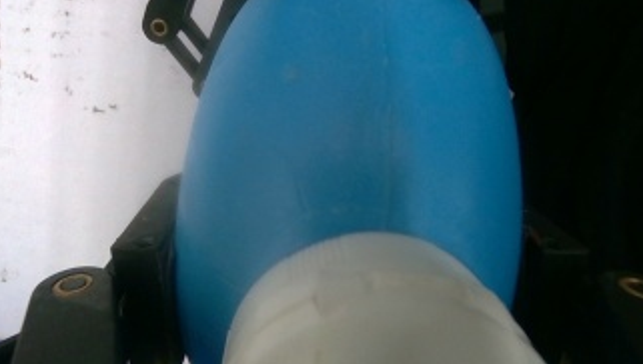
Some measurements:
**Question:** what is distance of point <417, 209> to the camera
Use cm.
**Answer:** Roughly 7.0 cm from the viewpoint.

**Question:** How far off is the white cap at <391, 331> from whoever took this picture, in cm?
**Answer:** 5.3 cm from the camera.

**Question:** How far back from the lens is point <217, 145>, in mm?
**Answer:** 74 mm, roughly.

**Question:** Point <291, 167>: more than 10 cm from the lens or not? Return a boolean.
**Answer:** false

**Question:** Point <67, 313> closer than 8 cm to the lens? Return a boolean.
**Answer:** true

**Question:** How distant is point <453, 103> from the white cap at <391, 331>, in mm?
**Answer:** Roughly 41 mm.

